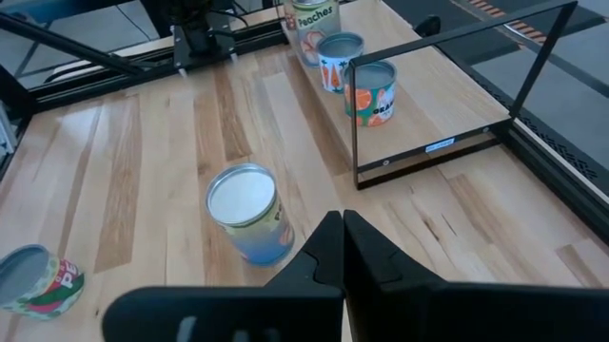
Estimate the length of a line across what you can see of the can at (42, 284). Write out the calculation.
Actual size ≈ 7.8 cm
Opposite edges: (42, 246), (42, 319)
Apparent size = 319 - 246 = 73 px
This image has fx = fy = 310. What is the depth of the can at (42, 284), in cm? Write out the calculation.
Depth = focal length * actual size / apparent size = 310 * 7.8 / 73 = 33.1 cm
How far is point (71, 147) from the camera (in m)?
0.524
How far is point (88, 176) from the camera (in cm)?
47.4
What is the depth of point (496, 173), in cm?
37.3
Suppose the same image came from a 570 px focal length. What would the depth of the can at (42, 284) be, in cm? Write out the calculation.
Depth = focal length * actual size / apparent size = 570 * 7.8 / 73 = 60.9 cm
